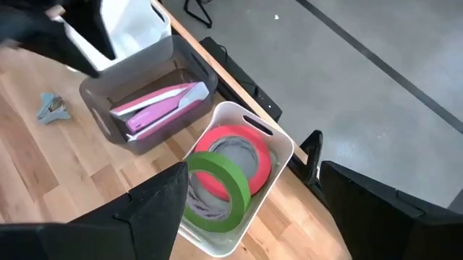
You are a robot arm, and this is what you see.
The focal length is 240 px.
relative position of the tape at (231, 177) wrt fingertips in gripper coords -> 1.7 cm to the left, 10.8 cm down, 16.9 cm forward
Where does the white basket at (278, 141) sit laterally compared with the fingertips? -> 5.6 cm to the right
After going 50 cm forward, am I still short of the white basket at (278, 141)? -> no
From fingertips to the pink stapler at (163, 106), what's the distance? -> about 34.7 cm
